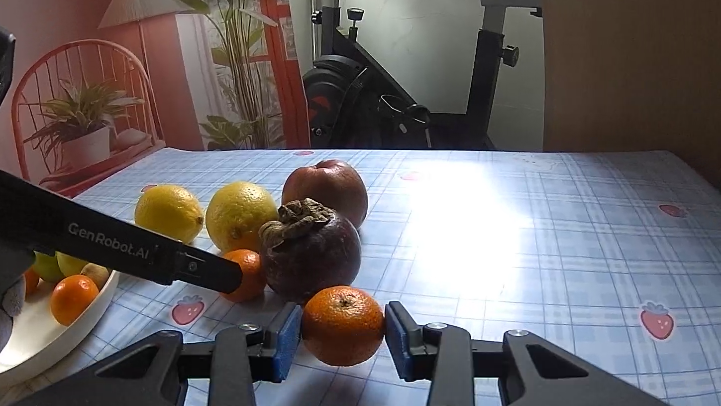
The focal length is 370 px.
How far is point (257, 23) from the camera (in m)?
0.97
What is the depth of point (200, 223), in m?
0.28
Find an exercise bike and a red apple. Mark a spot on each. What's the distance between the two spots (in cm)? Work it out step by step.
Exercise bike: at (358, 106), depth ≈ 111.8 cm
Red apple: at (333, 183), depth ≈ 24.4 cm
Gap in the image plane ≈ 32.0 cm
Depth gap = 111.8 − 24.4 = 87.4 cm
Straight-line distance = √(gap in the image plane² + depth gap²) = √(32.0² + 87.4²) = 93.1 cm
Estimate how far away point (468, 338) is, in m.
0.09
